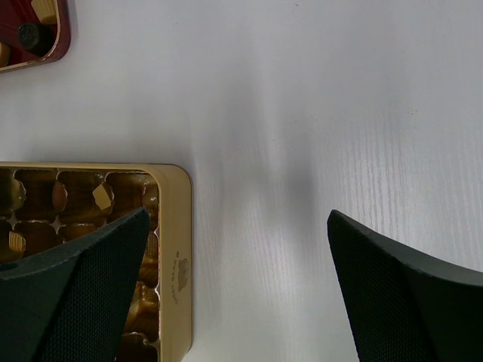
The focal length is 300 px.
**Question:** How far does the arm still need to advance before the fingertips are even with the small red tray at x=16, y=11, in cm?
**Answer:** 22.2 cm more.

**Question:** Left/right offset of the small red tray at x=16, y=11 with respect to the end effector, in cm?
**Answer:** About 21.6 cm left.

